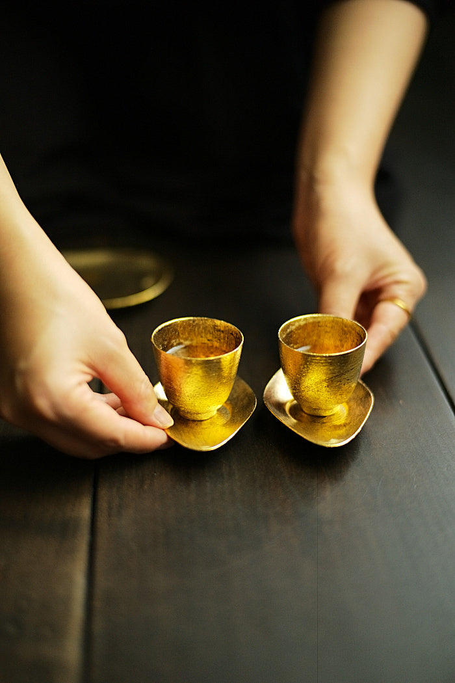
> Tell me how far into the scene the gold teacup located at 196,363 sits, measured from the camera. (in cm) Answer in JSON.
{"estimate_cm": 51.6}
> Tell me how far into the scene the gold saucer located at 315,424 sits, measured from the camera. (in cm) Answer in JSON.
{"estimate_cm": 55.1}
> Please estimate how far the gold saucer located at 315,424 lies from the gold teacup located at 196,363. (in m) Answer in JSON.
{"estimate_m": 0.085}
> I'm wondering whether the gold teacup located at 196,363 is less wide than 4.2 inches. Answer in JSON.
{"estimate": true}
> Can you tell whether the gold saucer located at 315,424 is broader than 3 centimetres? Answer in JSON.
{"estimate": true}
